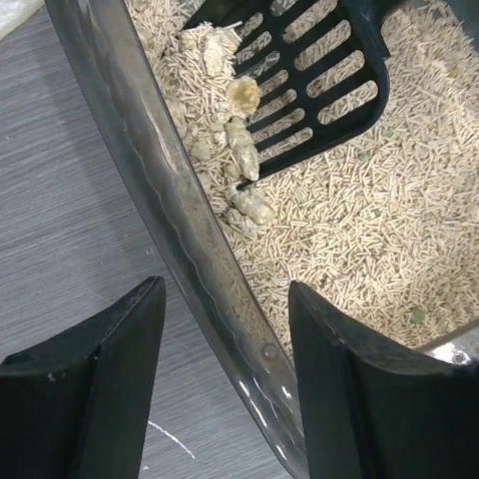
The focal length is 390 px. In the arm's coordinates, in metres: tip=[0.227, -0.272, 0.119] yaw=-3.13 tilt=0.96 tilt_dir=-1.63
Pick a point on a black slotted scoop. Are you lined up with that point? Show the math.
Black slotted scoop: pixel (311, 70)
Going straight down, the gripper lands at: (223, 285)
Offset right in the picture ~ 0.044 m
Offset up in the picture ~ 0.105 m
Picture right, in the arm's axes = (cos(yaw), sin(yaw)) = (cos(-3.13), sin(-3.13)) = (-1.000, -0.012)
Picture up, in the arm's axes = (-sin(yaw), cos(yaw)) = (0.012, -1.000)
Move = offset right * picture right + offset up * picture up = 0.044 * (-1.000, -0.012) + 0.105 * (0.012, -1.000) = (-0.043, -0.106) m
Target = tip + move = (0.227, -0.272) + (-0.043, -0.106) = (0.184, -0.378) m
Distance to move = sqrt((-0.043)**2 + (-0.106)**2) = 0.114 m
Lined up (within 0.02 m)? 0.114 >= 0.02, so no
